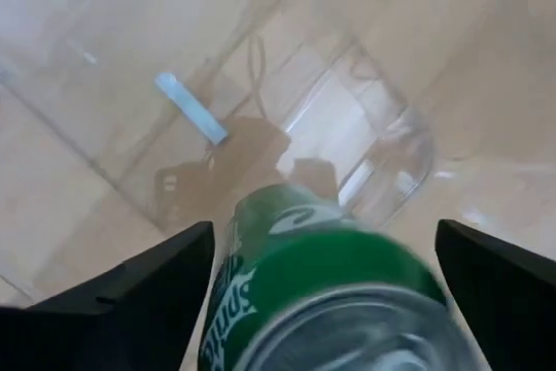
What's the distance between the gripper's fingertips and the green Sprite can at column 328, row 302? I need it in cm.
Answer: 4.7 cm
